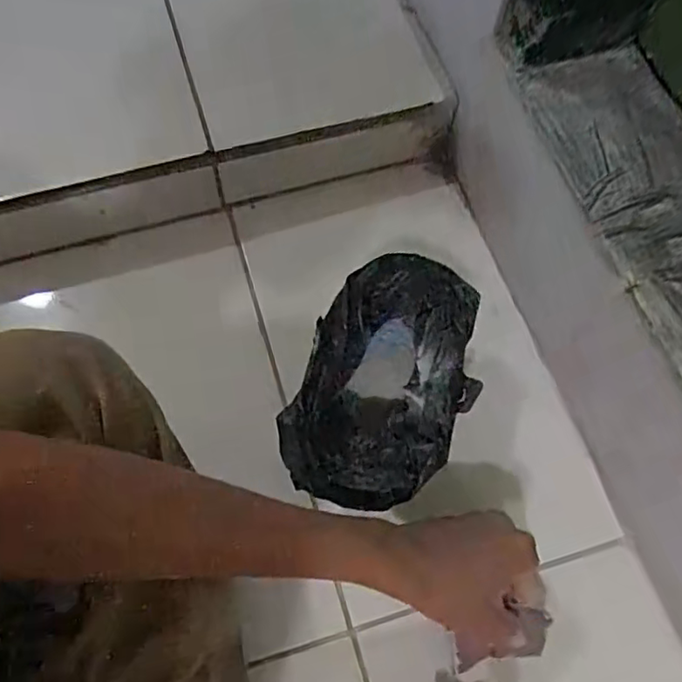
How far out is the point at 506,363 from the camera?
57.4 cm

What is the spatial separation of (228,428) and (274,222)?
27.5 centimetres

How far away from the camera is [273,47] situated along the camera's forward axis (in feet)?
1.915

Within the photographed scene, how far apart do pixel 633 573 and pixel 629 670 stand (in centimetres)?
6.8

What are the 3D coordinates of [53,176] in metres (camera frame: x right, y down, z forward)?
(-0.227, -0.130, 0.474)

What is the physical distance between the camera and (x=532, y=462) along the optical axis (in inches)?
21.27

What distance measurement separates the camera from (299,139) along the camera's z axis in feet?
1.858

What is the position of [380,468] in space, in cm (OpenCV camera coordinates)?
(2.7, 8.8, 42.4)

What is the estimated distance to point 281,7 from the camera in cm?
51.9

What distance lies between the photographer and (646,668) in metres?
0.461

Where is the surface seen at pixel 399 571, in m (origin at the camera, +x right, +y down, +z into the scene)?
(0.036, 0.141, 0.378)

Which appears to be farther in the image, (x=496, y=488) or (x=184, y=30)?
(x=496, y=488)

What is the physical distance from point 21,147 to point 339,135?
283mm

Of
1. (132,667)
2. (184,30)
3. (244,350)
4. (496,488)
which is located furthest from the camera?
(244,350)

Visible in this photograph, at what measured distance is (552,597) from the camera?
1.595 ft

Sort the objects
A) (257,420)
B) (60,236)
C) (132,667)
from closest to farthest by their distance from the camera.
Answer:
(132,667) → (60,236) → (257,420)

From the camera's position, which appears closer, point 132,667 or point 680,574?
point 132,667

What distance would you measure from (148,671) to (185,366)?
1.313 ft

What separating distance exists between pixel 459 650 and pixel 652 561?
16.9 cm

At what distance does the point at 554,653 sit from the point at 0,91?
1.777 feet

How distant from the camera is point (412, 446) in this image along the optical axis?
1.443 feet

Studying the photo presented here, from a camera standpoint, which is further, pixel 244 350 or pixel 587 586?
pixel 244 350

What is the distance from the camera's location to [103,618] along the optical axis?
1.064 feet
